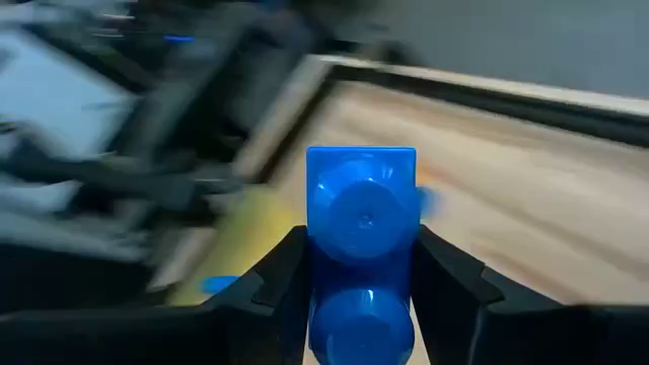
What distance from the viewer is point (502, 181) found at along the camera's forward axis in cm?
33.5

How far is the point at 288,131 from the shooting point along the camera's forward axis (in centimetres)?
69.5

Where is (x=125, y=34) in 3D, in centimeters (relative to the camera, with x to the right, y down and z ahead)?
(-148.0, -107.3, 234.4)

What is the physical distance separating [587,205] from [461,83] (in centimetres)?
21.6

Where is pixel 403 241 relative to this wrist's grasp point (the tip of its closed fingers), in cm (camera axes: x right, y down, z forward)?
(0.7, -0.4, -2.7)

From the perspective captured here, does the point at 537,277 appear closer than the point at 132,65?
Yes

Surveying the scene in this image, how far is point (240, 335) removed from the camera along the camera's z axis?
4.2 centimetres

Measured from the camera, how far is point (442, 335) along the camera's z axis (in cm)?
7.6

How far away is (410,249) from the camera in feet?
0.301

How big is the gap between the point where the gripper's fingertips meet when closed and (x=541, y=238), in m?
0.252

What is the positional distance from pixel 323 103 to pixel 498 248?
443 mm

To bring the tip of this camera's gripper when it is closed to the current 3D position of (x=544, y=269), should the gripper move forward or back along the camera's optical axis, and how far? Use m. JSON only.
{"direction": "forward", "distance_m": 0.167}

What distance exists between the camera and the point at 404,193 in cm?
8.1

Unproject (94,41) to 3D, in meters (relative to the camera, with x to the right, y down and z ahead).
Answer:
(-1.630, -0.988, 2.248)

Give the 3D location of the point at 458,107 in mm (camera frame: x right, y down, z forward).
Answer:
(164, -97, 420)

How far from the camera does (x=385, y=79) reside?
0.558 metres

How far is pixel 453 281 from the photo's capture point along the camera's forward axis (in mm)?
69

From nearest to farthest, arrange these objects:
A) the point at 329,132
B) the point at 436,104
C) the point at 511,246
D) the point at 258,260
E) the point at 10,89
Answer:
the point at 511,246 < the point at 436,104 < the point at 258,260 < the point at 329,132 < the point at 10,89

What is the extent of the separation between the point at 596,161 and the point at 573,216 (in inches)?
2.13

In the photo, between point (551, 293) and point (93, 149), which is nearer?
point (551, 293)

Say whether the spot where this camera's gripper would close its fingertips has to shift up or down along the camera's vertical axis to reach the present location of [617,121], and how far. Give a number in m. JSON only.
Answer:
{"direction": "up", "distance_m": 0.073}

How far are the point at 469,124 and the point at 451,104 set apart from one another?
1.82 inches

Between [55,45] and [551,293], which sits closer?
[551,293]

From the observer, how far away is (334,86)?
0.658m

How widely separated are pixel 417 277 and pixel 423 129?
1.253 feet

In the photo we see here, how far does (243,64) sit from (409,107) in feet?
1.926

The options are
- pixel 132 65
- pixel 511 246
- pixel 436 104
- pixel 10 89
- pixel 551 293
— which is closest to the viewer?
pixel 551 293
